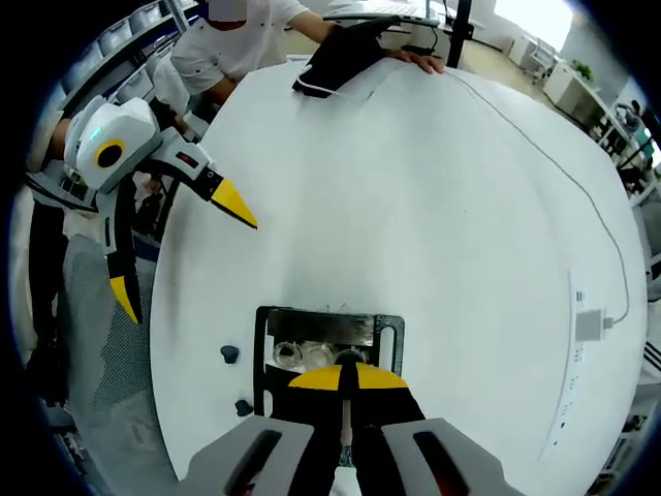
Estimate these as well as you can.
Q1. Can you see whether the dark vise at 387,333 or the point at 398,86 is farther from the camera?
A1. It would be the point at 398,86.

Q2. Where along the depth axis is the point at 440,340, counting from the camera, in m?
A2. 0.181 metres, roughly.

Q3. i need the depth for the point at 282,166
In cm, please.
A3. It's about 24.4 centimetres away.

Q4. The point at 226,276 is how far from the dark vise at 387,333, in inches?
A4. I get 6.9 inches.

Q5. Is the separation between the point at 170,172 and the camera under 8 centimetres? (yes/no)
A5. no

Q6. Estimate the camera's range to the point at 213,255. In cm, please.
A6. Looks like 22.2 centimetres.

